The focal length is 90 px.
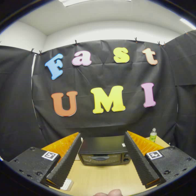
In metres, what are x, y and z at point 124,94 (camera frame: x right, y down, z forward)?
(0.269, -0.037, 0.854)

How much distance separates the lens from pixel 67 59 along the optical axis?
906mm

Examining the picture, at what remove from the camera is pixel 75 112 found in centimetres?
87.5

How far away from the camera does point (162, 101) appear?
808mm

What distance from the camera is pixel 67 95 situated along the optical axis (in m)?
0.892

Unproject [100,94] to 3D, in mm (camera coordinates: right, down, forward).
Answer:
(28, -39, 876)

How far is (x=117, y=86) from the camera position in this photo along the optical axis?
0.864 meters

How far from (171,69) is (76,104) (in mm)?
1290

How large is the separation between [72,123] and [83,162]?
54.0cm

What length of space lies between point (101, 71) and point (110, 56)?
9.47 inches

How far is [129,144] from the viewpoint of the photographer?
10.9cm

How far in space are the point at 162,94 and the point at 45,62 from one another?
153.2 centimetres

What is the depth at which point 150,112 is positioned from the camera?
2.686 feet

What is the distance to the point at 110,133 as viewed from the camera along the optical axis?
2.757 ft

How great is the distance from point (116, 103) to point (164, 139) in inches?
35.25

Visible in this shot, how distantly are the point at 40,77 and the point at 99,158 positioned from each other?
1.130 meters

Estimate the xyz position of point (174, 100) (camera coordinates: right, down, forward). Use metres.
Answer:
(0.925, 0.028, 0.760)

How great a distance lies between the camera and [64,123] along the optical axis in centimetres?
87.1
